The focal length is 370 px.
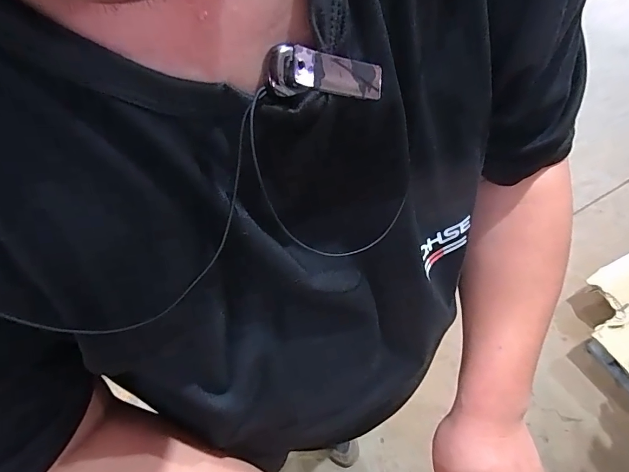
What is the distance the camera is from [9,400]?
191 mm

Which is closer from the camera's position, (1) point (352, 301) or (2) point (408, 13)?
(2) point (408, 13)

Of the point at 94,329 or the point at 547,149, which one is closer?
the point at 94,329

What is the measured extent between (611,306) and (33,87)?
1638 millimetres

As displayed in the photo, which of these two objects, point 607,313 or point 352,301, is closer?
point 352,301

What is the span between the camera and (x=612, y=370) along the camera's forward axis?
4.183 ft

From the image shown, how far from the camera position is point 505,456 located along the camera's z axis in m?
0.32

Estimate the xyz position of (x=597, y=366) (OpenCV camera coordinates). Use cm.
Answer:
(98.2, 45.4, 128.5)

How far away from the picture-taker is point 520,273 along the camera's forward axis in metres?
0.33

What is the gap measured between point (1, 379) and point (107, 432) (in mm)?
108

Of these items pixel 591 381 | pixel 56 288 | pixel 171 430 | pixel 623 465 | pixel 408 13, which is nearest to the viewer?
pixel 56 288

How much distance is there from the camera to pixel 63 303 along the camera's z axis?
0.537ft

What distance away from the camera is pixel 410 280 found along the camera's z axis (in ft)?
0.85

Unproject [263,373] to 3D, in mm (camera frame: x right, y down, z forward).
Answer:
(-35, 95, 255)

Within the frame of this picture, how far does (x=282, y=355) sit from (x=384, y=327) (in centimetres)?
8.0

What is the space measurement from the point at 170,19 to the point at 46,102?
0.06 m

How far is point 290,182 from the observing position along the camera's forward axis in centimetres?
20.8

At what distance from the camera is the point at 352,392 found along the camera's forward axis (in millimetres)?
299

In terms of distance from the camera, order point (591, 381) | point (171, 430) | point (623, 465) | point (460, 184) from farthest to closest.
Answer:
point (591, 381)
point (623, 465)
point (171, 430)
point (460, 184)

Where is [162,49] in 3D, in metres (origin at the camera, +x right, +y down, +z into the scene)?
(-0.064, -0.078, 0.154)

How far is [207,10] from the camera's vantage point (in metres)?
0.16

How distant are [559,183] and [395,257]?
0.638ft
